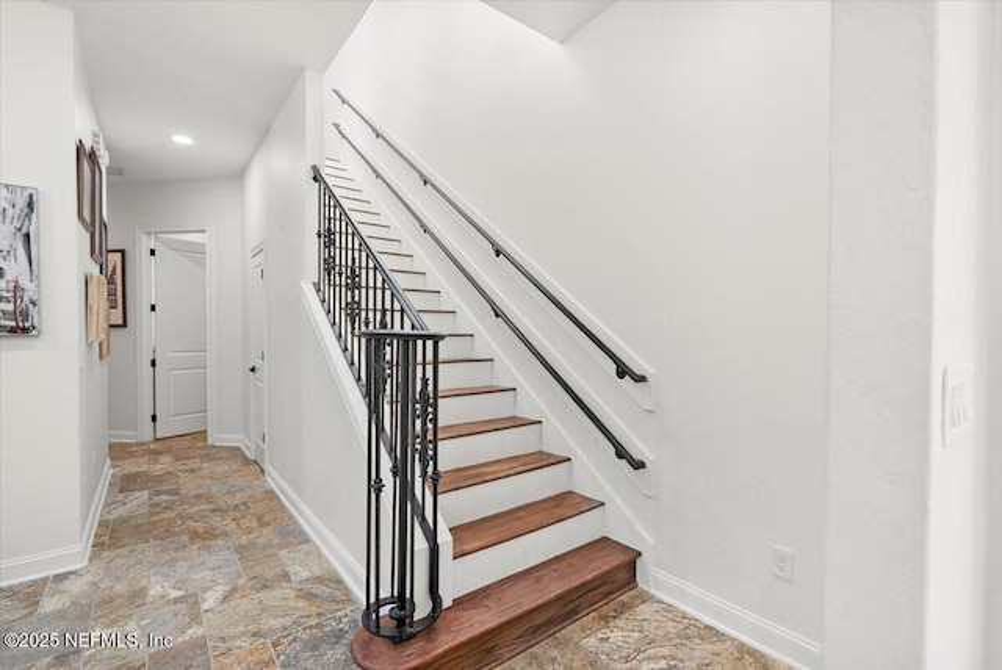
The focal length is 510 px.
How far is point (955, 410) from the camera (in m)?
0.78
